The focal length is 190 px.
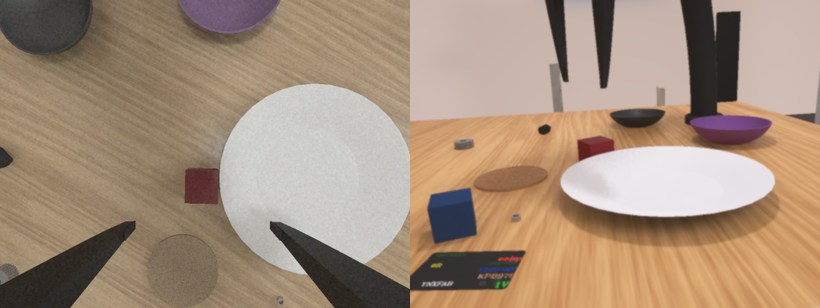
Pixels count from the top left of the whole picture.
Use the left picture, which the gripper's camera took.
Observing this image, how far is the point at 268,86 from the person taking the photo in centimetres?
27.9

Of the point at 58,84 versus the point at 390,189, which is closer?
the point at 390,189

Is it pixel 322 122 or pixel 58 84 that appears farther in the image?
pixel 58 84

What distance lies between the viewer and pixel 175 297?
273mm

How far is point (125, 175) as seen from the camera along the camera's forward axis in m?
0.283

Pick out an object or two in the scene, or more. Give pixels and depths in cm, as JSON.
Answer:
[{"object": "bowl", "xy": [45, 24], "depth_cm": 28.7}, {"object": "coaster", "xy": [182, 270], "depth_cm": 27.3}, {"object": "cube", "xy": [202, 186], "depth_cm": 23.7}, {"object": "gear", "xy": [7, 273], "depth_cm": 27.3}, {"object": "plate", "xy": [316, 173], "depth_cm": 27.0}, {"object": "nut", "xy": [280, 298], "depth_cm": 26.7}]

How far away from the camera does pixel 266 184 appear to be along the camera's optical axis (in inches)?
10.71

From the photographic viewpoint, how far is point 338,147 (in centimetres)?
27.0

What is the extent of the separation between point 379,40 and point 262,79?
0.580 ft

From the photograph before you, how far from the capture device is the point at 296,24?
27.9 cm

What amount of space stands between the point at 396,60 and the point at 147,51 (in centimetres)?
36.4

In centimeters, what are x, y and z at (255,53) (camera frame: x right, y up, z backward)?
(7.4, 14.8, -28.0)

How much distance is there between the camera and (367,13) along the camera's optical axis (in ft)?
0.906

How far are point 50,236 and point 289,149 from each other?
37.5cm

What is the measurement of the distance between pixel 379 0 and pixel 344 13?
5.4 cm

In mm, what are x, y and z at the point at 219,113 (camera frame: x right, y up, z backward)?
(22, 60, -280)

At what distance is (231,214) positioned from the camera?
254 mm
